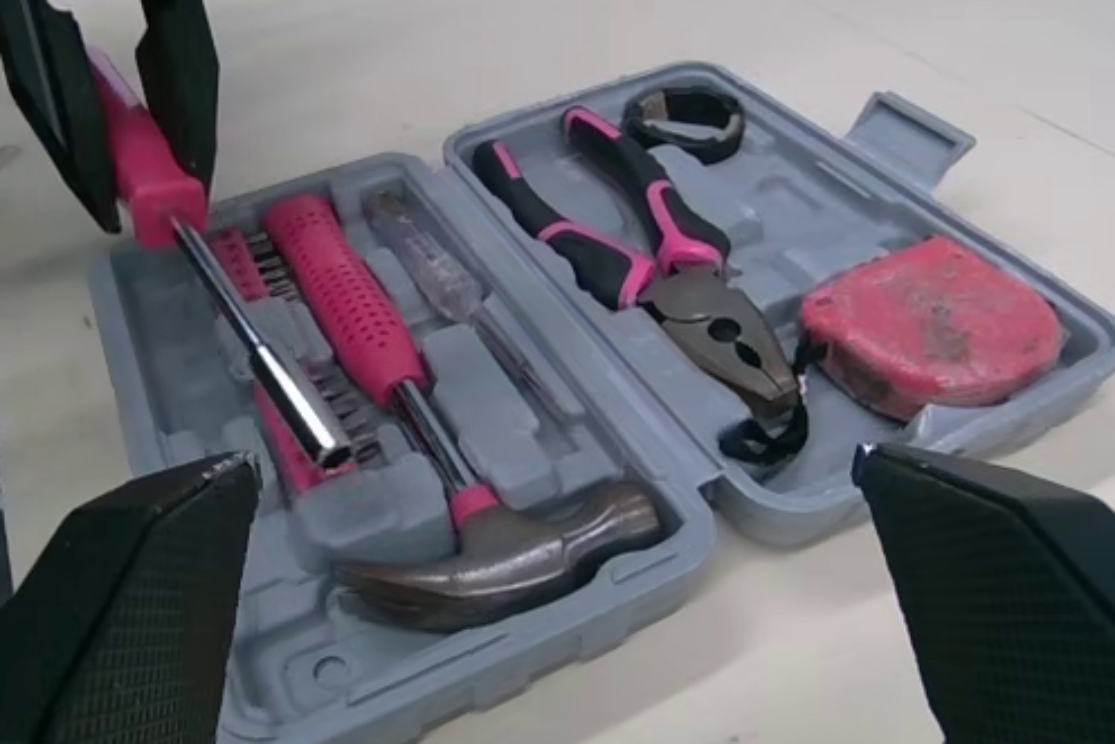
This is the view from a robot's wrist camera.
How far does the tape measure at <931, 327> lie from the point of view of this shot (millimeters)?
~237 mm

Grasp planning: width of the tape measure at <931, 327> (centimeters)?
~6.2 cm

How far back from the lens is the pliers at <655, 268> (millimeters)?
~277 mm

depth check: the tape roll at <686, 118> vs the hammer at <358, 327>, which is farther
The tape roll

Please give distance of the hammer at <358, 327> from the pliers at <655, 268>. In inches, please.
~3.7 in

